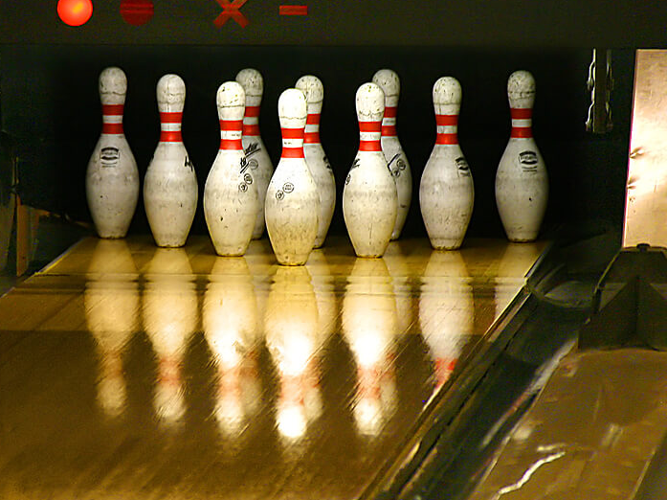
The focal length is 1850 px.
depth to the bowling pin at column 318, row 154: 4.45 m.
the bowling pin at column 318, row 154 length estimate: 0.40 m.
